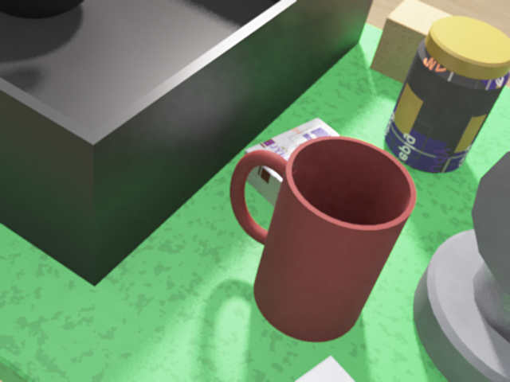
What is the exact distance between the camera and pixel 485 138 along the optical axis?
0.588m

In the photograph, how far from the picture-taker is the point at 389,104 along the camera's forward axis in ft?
1.967

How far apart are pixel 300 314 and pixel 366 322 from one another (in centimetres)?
5.9

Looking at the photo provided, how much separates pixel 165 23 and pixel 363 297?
0.365 metres

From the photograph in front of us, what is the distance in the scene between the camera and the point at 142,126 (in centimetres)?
35.6

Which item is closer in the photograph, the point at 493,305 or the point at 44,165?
the point at 44,165

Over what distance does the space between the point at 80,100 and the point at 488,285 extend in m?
0.339

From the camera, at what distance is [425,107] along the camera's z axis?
1.627 ft

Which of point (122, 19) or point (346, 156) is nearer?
point (346, 156)

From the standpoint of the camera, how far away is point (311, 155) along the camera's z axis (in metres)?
0.379

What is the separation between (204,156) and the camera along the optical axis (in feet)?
1.495

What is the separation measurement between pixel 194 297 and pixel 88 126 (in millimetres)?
176

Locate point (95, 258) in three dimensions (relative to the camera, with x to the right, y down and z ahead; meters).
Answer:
(-0.096, 0.040, 0.386)

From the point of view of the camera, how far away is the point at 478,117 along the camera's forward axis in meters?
0.494

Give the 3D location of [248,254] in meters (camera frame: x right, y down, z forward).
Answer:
(-0.005, 0.044, 0.445)

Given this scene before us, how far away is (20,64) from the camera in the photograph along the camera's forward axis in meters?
0.545

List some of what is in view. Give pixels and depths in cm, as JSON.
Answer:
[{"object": "jar", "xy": [448, 94], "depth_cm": 47.9}]

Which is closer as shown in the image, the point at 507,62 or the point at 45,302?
the point at 45,302
